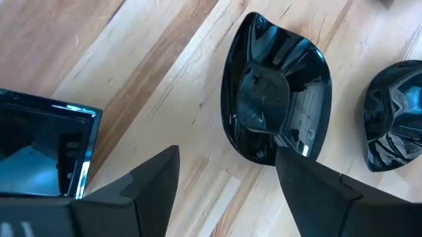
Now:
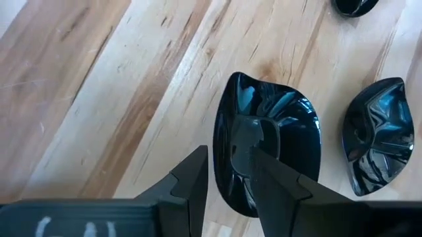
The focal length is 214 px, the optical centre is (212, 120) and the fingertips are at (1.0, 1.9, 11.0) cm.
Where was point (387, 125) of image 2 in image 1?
[409, 109]
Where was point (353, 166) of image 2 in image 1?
[369, 144]
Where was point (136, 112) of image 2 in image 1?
[166, 45]
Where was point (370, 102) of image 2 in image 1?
[393, 86]
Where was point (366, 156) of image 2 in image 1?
[384, 137]
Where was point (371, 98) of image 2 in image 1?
[394, 82]
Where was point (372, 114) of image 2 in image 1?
[393, 99]
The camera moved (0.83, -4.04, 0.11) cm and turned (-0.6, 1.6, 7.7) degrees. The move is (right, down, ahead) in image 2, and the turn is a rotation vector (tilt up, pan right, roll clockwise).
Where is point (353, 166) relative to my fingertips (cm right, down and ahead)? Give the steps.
Same point in image 1: (369, 144)
Lens distortion: small
Corrected for the turn = (369, 144) rotated by (0.6, -1.6, -7.7) degrees = (362, 121)
Parallax in y = 121 - 166 = -45 px
Pixels from centre = 121 - 120 = 1 px
Depth = (focal length * move down - pixels from centre * move ahead) / parallax = (214 * (-4.04) - 1 * 0.11) / (-45) = (-864.56 - 0.11) / (-45) = -864.67 / (-45) = 19.2 cm
Right of the camera: about 12.8 cm
Down from the camera: about 4.2 cm
Offset = (right, down, depth) - fingertips = (12.8, 4.2, 19.2) - (1.0, 1.9, 11.0) = (11.8, 2.3, 8.2) cm
If I closed now, would that point be between the fingertips? no
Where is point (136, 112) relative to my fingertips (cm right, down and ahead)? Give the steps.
Same point in image 1: (166, 45)
Lens distortion: small
Corrected for the turn = (166, 45) rotated by (0.6, -1.6, -7.7) degrees = (150, 49)
Parallax in y = 49 - 112 = -63 px
Pixels from centre = 49 - 120 = -71 px
Depth = (focal length * move down - pixels from centre * move ahead) / parallax = (214 * (-4.04) - (-71) * 0.11) / (-63) = (-864.56 - (-7.81)) / (-63) = -856.75 / (-63) = 13.6 cm
Right of the camera = (x - centre x) * depth / focal length = (136 - 212) * 13.6 / 214 = -4.8 cm
Down from the camera = (y - centre y) * depth / focal length = (112 - 120) * 13.6 / 214 = -0.5 cm
Offset = (right, down, depth) - fingertips = (-4.8, -0.5, 13.6) - (1.0, 1.9, 11.0) = (-5.8, -2.4, 2.6) cm
If I closed now, would that point be between the fingertips? no
